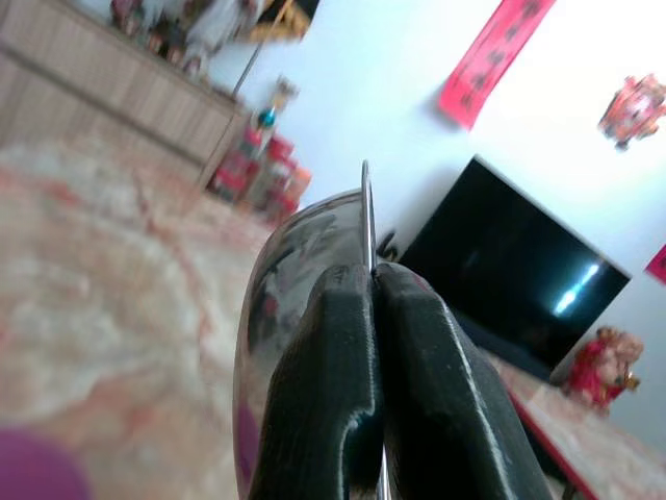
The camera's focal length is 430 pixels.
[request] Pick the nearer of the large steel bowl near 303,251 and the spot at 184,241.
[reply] large steel bowl near 303,251
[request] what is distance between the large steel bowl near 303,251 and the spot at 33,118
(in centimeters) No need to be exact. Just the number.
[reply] 119
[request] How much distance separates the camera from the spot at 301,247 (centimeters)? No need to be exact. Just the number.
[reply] 15
